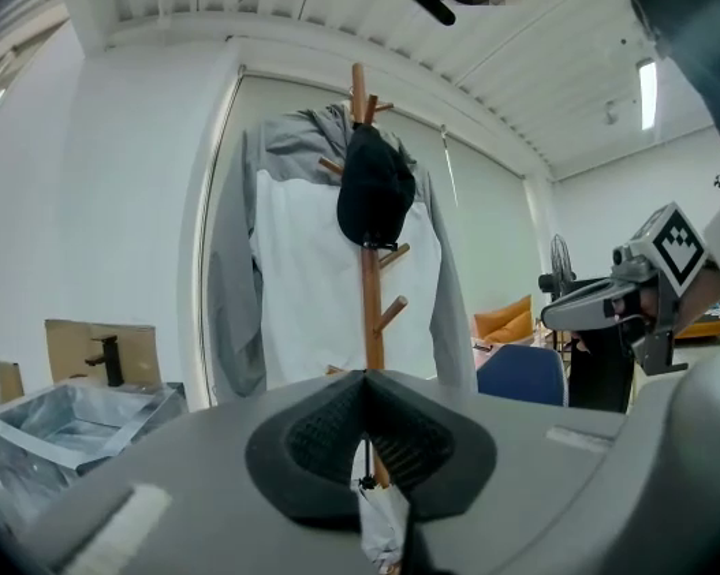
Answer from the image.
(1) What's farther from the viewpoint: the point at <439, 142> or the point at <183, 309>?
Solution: The point at <439, 142>
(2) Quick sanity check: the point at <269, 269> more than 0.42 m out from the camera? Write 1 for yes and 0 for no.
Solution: 0
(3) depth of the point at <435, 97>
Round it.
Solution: Roughly 1.3 m
